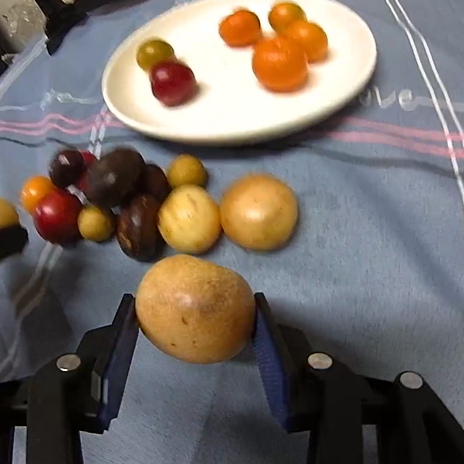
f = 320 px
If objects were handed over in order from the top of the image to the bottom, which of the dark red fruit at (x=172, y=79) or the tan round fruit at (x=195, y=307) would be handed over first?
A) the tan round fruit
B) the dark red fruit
B
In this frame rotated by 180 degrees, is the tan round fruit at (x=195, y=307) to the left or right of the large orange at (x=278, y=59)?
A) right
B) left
A
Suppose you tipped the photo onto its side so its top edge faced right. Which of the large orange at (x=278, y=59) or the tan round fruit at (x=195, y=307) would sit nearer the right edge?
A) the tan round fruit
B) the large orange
B
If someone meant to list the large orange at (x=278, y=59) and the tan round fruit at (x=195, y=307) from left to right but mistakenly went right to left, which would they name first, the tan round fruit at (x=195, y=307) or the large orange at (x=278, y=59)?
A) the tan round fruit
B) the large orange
B
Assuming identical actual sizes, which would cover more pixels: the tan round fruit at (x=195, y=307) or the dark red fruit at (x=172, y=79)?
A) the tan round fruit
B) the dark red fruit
A
